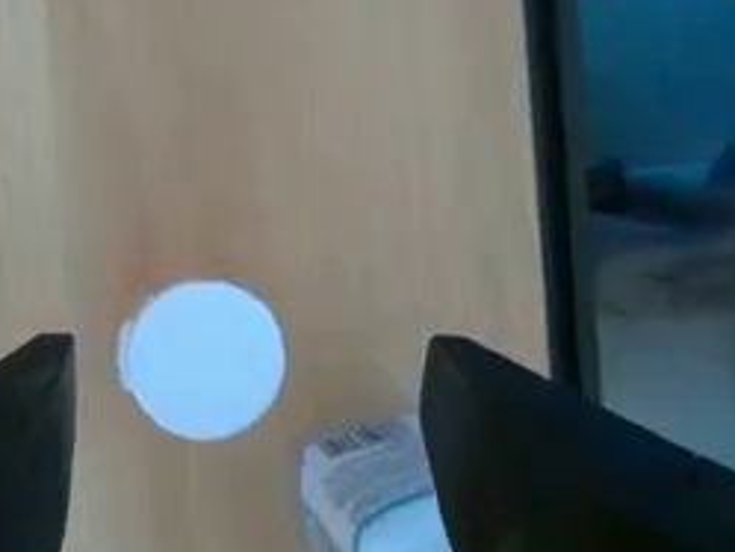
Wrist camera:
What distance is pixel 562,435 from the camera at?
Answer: About 8.5 centimeters from the camera.
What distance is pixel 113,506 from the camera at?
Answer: About 21.9 centimeters from the camera.
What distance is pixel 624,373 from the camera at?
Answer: About 125.7 centimeters from the camera.
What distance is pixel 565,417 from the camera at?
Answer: About 8.9 centimeters from the camera.
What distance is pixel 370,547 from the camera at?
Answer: About 17.3 centimeters from the camera.
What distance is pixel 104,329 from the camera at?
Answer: About 21.6 centimeters from the camera.
